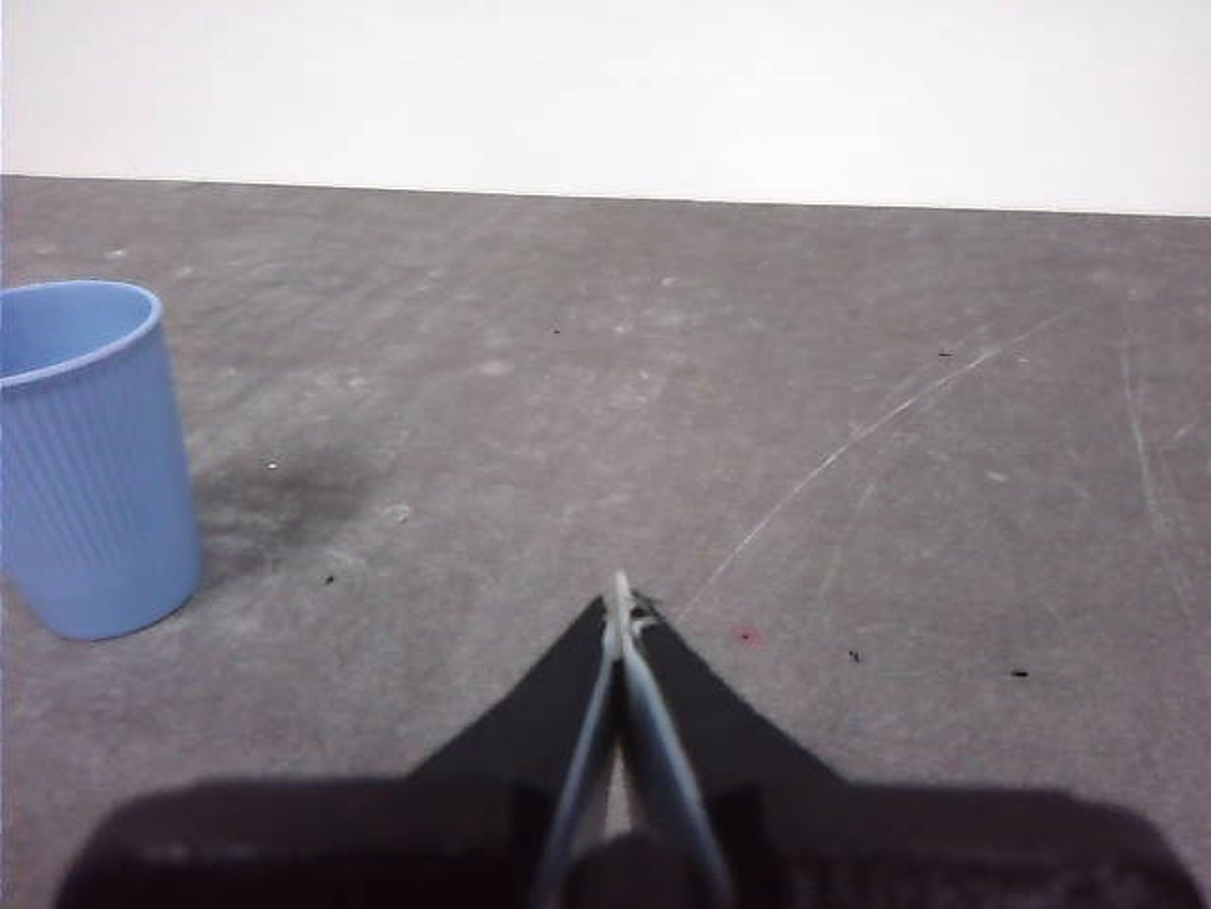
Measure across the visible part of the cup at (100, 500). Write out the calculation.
Physical span ≈ 12.4 cm
Edges: (100, 281), (100, 637)
Span in the image = 637 − 281 = 356 px
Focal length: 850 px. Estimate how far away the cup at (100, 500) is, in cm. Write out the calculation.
Depth = focal length × physical span / span in the image = 850 × 12.4 / 356 = 29.6 cm
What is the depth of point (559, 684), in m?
0.098
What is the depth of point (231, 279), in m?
0.596
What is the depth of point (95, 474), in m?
0.265
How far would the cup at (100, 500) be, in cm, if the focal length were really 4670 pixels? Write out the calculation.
Depth = focal length × physical span / span in the image = 4670 × 12.4 / 356 = 162.7 cm
